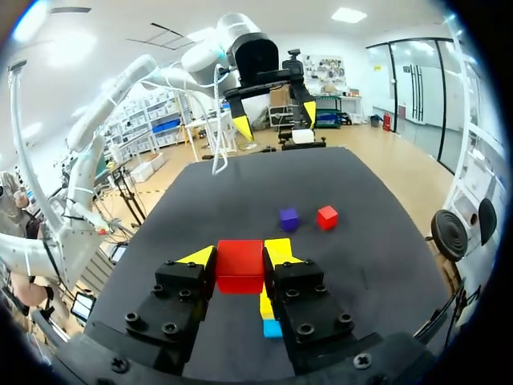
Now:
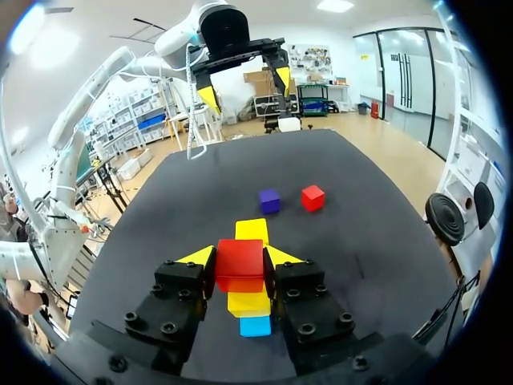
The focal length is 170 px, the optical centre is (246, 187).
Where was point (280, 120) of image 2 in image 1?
[293, 131]
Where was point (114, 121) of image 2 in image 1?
[129, 123]
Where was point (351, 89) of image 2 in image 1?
[364, 101]
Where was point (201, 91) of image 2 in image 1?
[234, 117]
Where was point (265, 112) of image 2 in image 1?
[280, 123]
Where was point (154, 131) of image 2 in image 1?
[168, 135]
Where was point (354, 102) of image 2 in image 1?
[367, 114]
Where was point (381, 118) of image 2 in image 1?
[393, 130]
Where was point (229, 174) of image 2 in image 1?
[250, 189]
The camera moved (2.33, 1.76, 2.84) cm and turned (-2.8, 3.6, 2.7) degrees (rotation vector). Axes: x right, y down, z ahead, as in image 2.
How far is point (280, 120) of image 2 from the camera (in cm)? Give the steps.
Match in image 1: (293, 131)
Lens distortion: small
Corrected for the turn = (293, 131) rotated by (2.8, -3.6, -2.7) degrees = (280, 121)
Parallax in y = 121 − 120 = 1 px, too small to triangulate
Estimated depth ≈ 232.7 cm
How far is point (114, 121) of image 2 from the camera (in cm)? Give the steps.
Match in image 1: (129, 123)
Lens distortion: too large to triangulate
Estimated depth ≈ 263.9 cm
